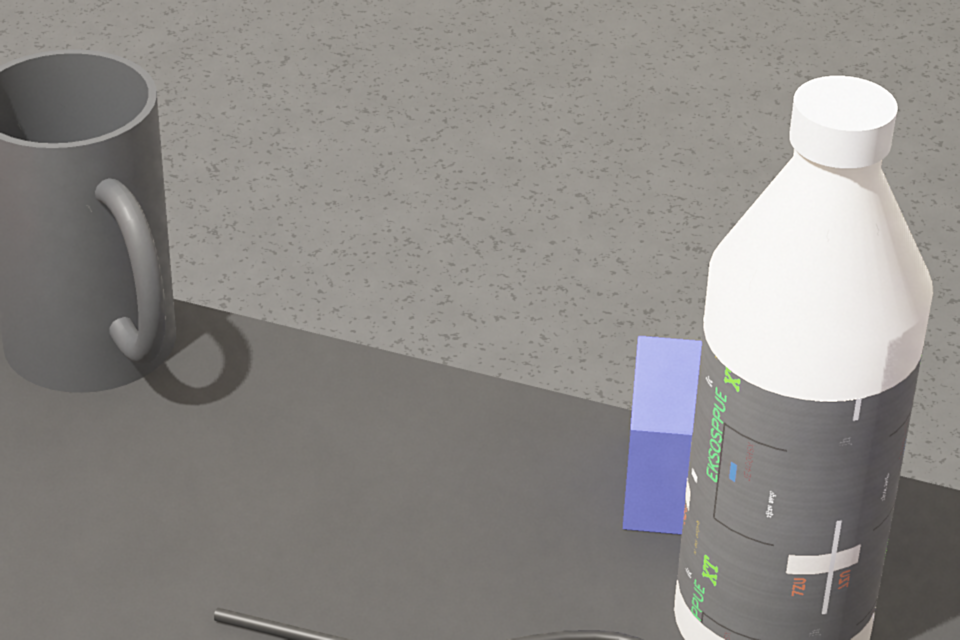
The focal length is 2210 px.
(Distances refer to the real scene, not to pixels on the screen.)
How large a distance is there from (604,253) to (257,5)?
0.61 meters

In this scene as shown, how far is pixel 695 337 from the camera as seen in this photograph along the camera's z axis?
6.810ft

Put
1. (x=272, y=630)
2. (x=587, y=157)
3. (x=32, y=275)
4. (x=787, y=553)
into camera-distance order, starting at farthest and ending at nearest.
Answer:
(x=587, y=157) → (x=32, y=275) → (x=272, y=630) → (x=787, y=553)

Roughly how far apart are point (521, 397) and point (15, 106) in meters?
0.23

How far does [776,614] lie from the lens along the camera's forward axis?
0.73 metres

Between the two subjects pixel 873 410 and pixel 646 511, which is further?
pixel 646 511

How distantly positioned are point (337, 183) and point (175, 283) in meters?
0.23

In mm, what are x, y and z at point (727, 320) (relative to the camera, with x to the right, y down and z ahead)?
(76, 0, 678)

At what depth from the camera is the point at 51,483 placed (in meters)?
0.82

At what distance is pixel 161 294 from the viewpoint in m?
0.81

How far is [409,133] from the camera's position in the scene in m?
2.35

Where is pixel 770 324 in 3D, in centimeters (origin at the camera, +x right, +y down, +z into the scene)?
(8.7, 0.1, 66.5)

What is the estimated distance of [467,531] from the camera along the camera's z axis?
0.81 meters

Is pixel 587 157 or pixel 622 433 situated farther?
pixel 587 157

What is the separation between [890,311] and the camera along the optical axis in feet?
2.18

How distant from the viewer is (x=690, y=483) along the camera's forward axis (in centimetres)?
73.6

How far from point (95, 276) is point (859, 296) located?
31.3 centimetres
